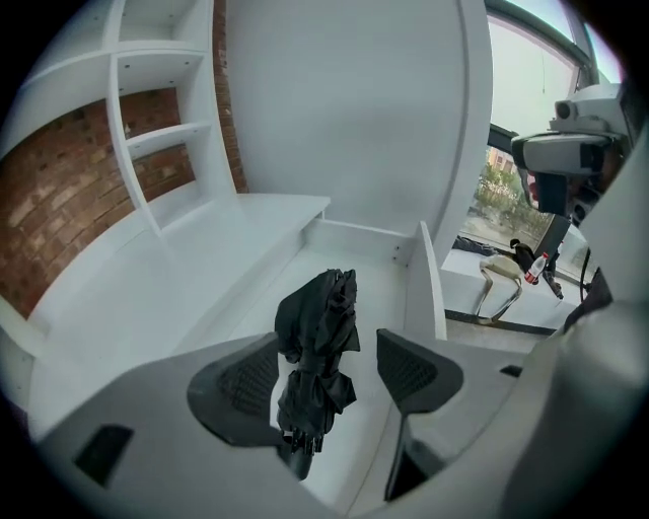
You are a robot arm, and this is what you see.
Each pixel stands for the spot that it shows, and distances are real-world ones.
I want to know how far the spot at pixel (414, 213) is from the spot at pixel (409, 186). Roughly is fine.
I get 5 inches.
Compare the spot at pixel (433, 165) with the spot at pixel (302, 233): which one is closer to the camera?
The spot at pixel (302, 233).
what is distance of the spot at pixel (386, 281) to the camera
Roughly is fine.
13 inches from the camera.
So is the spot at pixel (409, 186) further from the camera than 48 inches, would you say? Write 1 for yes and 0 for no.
0
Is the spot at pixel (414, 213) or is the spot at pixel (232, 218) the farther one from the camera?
The spot at pixel (414, 213) is further away.
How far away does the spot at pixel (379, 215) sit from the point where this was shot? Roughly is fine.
Depth: 28 inches.
